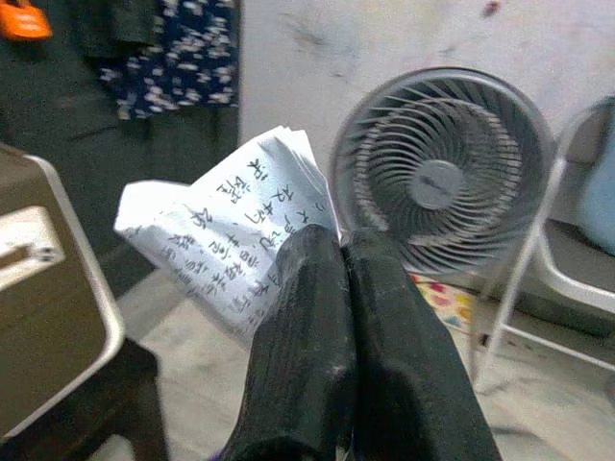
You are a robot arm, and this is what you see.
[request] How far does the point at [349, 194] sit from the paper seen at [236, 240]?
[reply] ~41.6 centimetres
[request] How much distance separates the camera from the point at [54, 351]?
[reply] ~34.4 centimetres
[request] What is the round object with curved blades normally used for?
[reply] It is a fan, used to move air and keep people cool.
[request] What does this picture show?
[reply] A black gripper is holding a creased sheet of white paper with handwriting on it in a room.
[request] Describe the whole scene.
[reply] Dark gripper fingers hold a piece of white paper covered in handwriting. Behind it are a grey fan, a pale marked wall and a white metal frame on the right. On the left there is a brownish box-like object with a light border, and dark patterned fabric hangs in the background.
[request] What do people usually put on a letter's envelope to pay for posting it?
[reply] A postage stamp
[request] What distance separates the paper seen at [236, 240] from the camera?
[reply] ~10.4 centimetres
